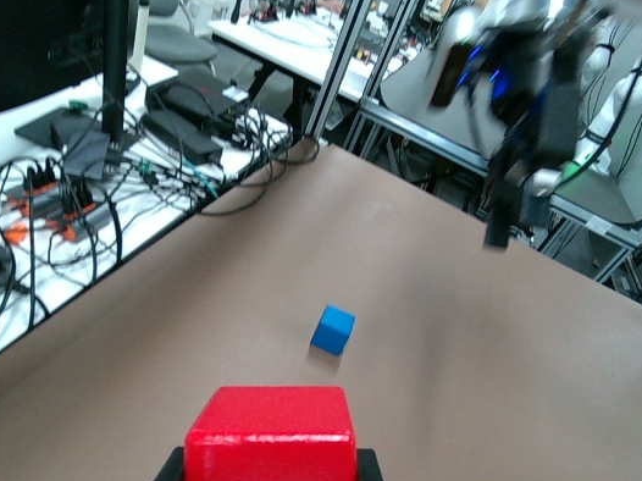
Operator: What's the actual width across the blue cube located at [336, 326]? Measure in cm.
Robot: 5.1 centimeters
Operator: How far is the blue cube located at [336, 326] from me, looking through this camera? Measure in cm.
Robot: 74.3 centimeters
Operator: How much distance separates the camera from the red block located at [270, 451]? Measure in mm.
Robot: 132 millimeters
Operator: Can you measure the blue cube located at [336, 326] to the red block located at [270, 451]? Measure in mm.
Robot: 615 millimeters
